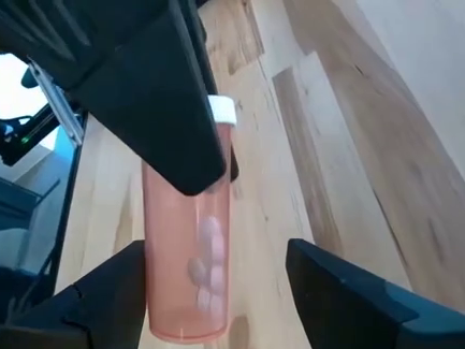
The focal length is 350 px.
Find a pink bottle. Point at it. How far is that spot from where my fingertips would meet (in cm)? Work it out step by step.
Where the fingertips would meet: pixel (224, 252), depth ≈ 10.9 cm
Pink bottle: pixel (187, 219), depth ≈ 9.1 cm
Ahead = object depth − fingertip depth = 9.1 − 10.9 = -1.8 cm
Right of the fingertips ≈ -1.1 cm
Down from the fingertips ≈ -1.2 cm
Total distance = √(ahead² + right² + down²) = √((-1.8)² + (-1.1)² + (-1.2)²) = 2.4 cm
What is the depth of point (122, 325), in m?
0.08
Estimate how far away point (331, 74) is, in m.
0.28
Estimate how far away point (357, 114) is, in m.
0.25
